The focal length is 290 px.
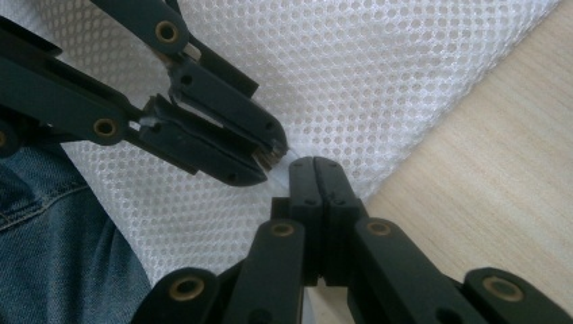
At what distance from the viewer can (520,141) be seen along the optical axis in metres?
0.100

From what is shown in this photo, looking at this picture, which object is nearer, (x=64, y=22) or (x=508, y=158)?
(x=508, y=158)

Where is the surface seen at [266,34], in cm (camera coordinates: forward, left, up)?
(11.2, 0.7, 4.9)

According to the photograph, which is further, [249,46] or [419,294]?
[249,46]

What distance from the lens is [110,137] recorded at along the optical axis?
0.247 ft

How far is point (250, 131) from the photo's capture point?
89mm

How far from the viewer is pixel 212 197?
0.112 meters

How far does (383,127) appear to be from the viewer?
0.103 meters

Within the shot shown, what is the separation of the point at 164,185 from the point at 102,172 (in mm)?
28

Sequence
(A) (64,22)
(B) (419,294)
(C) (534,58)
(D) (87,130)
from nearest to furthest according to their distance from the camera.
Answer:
(B) (419,294), (D) (87,130), (C) (534,58), (A) (64,22)

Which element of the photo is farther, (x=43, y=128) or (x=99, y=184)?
(x=99, y=184)

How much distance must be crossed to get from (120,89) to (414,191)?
0.405 ft

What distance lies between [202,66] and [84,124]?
0.104ft

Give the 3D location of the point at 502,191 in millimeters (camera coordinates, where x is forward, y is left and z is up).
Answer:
(100, -74, -10)

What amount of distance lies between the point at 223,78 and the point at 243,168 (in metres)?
0.028

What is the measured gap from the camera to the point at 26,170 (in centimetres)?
15.9

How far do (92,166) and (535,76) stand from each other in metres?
0.170

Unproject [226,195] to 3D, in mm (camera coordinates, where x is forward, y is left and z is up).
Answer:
(111, 23, -13)

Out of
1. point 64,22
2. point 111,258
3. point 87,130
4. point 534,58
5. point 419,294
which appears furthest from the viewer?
point 111,258

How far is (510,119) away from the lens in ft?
0.330

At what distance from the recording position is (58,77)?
0.068 metres

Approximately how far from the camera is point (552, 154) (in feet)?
0.319

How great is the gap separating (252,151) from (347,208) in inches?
1.72
